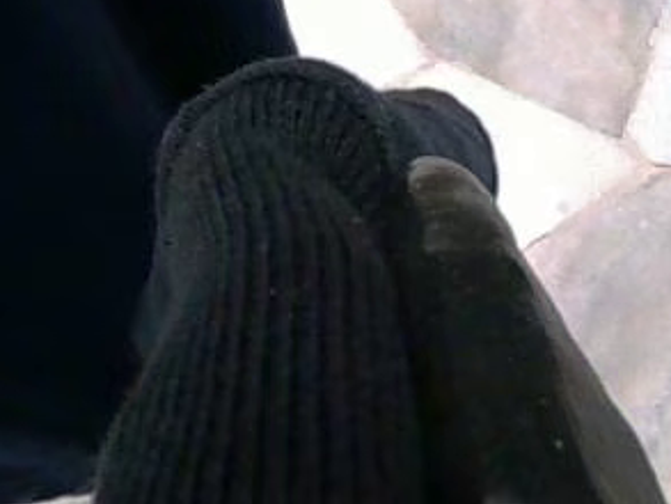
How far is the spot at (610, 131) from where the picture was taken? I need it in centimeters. 75.0 cm
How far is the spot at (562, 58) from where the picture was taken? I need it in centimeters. 76.9 cm
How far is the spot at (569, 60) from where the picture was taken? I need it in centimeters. 76.8 cm
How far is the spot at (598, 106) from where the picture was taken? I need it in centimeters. 75.6 cm
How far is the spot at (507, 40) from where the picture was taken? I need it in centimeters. 77.6 cm
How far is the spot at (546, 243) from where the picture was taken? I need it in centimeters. 72.6 cm
